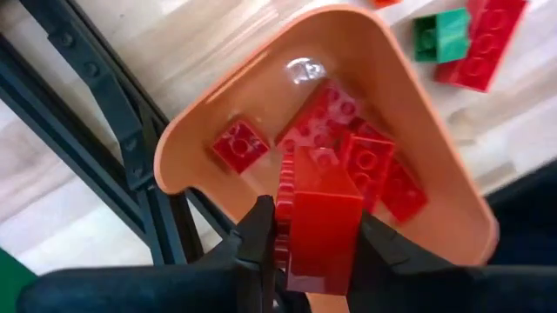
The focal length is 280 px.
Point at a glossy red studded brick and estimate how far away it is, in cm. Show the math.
Pixel: (403, 196)
Opposite edges: (384, 204), (413, 179)
Size in pixels = √((413 - 384)² + (204 - 179)²) = 38 px
True size ≈ 3.2 cm
Depth = focal length × true size / size in pixels = 280 × 3.2 / 38 = 23.6 cm
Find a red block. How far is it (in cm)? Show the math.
Pixel: (240, 146)
Opposite edges: (224, 162), (255, 131)
Size in pixels = √((255 - 224)² + (162 - 131)²) = 44 px
True size ≈ 3.1 cm
Depth = focal length × true size / size in pixels = 280 × 3.1 / 44 = 19.7 cm
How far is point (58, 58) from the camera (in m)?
0.20
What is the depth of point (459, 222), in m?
0.20
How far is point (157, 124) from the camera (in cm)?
20.1
